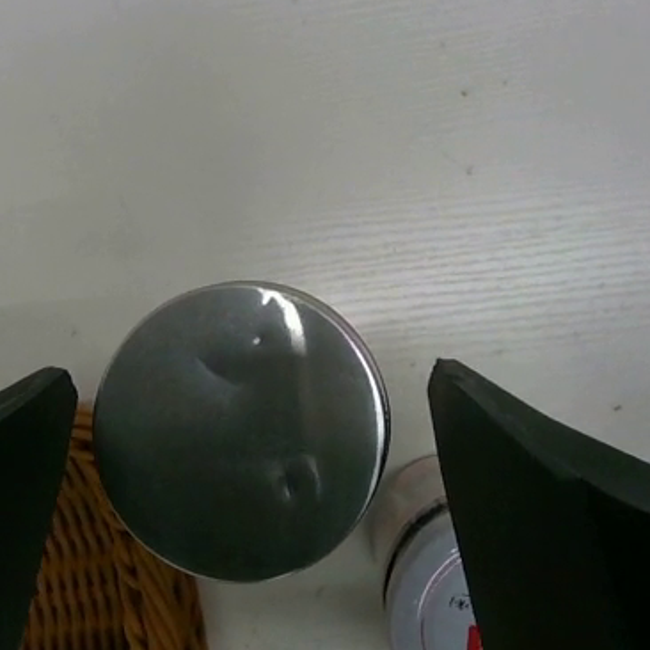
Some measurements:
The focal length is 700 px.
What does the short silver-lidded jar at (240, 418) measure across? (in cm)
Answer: ~5.6 centimeters
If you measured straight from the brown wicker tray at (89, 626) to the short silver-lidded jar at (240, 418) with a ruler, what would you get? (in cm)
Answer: ~18.9 centimeters
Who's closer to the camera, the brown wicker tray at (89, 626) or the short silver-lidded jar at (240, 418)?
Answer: The short silver-lidded jar
